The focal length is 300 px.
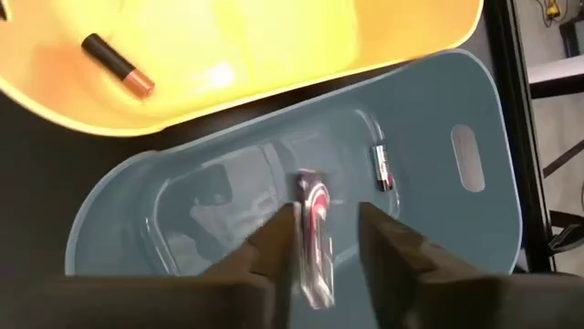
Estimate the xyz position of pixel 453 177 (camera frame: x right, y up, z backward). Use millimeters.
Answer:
(148, -12, -272)

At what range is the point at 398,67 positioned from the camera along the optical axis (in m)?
0.208

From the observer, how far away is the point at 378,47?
0.276m

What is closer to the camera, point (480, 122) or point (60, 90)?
point (60, 90)

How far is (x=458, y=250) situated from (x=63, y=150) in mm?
351

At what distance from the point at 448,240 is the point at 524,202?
0.253 metres

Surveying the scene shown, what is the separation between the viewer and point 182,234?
8.96 inches

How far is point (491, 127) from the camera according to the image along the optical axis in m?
0.229

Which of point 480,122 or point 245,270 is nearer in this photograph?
point 245,270

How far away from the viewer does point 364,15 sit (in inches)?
11.09

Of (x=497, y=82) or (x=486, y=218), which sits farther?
(x=497, y=82)

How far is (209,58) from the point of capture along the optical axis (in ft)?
0.738

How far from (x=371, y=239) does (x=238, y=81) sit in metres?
0.186

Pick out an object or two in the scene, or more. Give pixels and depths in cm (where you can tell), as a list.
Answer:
- silvery-red battery (314, 197)
- blue bin (273, 156): 25.6 cm

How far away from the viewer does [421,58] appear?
7.79 inches

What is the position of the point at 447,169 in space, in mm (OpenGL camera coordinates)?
(143, -4, -274)

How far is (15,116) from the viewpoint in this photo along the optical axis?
7.13 inches

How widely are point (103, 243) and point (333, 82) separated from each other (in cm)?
15.8
